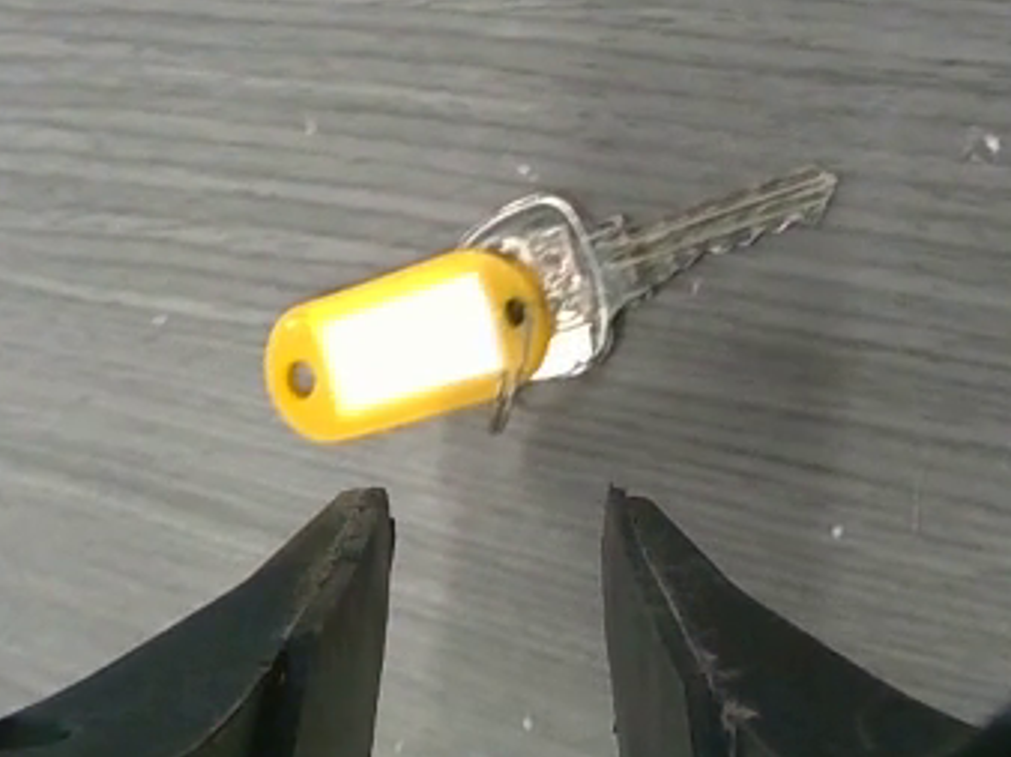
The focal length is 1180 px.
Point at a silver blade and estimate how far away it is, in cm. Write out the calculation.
Pixel: (641, 261)
Endpoints: (606, 271), (827, 171)
Apparent size = sqrt((827 - 606)**2 + (271 - 171)**2) = 243 px
True size ~ 3.2 cm
Distance from the camera = focal length * true size / apparent size = 1180 * 3.2 / 243 = 15.5 cm
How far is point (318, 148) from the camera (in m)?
0.18
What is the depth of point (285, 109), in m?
0.18
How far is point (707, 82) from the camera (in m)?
0.15
